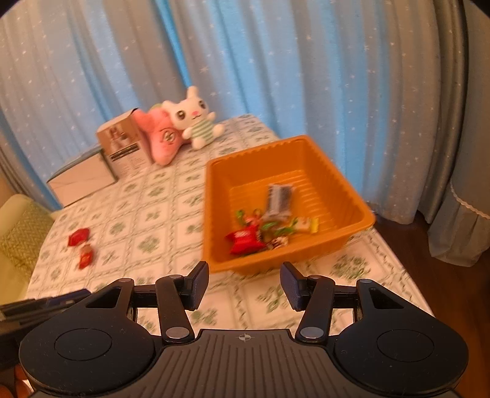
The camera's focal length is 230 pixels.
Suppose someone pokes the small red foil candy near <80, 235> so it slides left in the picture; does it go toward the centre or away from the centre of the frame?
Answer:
away from the centre
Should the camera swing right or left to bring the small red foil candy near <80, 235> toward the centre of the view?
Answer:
left
